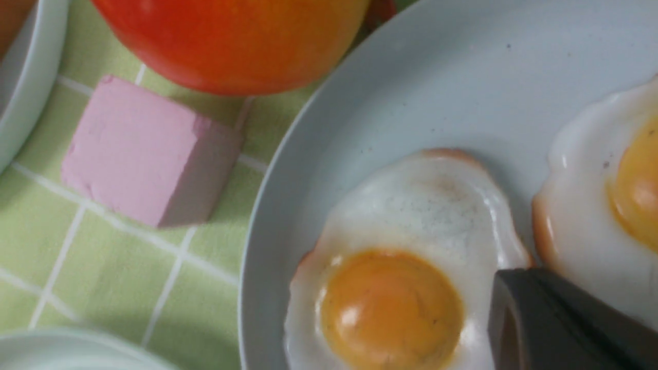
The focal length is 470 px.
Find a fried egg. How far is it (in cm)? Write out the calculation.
Pixel: (406, 257)
Opposite edges: (302, 259), (530, 259)
Apparent size = 530 − 302 = 228 px
True size ≈ 6.3 cm
Depth = focal length × true size ÷ apparent size = 470 × 6.3 ÷ 228 = 13.0 cm
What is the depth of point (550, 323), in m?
0.089
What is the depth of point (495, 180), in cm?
13.0
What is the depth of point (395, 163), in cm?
13.7
